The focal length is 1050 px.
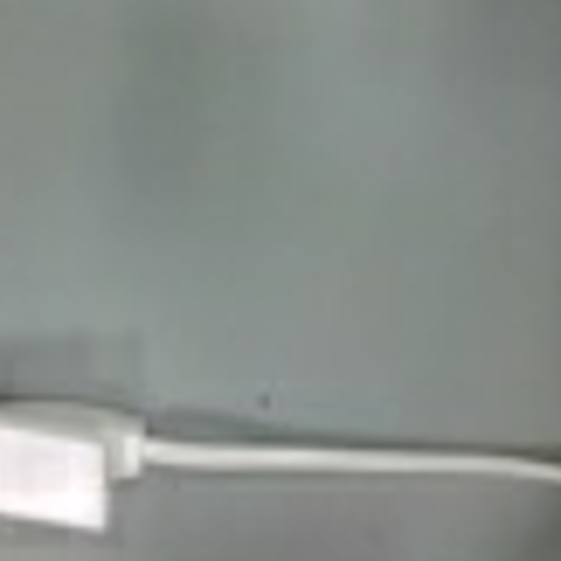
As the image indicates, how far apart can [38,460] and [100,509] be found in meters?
0.02

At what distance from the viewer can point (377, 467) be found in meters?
0.33

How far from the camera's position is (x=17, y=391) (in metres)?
0.32

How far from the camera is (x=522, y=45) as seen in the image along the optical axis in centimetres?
28.3

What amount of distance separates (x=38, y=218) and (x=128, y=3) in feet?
0.22

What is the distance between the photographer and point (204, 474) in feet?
1.10

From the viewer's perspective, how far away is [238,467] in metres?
0.34

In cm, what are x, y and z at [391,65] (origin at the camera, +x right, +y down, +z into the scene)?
(3.0, -5.8, 28.5)

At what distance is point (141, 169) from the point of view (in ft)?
0.97

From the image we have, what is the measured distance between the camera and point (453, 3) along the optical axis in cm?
27.8

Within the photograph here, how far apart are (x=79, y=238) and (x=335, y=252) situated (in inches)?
2.92

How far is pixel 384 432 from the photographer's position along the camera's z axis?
0.33 m

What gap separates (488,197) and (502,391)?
0.209 feet

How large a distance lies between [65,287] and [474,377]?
0.415 ft

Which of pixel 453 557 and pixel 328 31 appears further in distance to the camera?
pixel 453 557

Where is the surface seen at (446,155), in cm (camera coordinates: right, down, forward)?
(4.7, -3.5, 29.5)

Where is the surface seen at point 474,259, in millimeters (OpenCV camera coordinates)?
(57, -6, 307)

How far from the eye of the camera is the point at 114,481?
0.34 metres
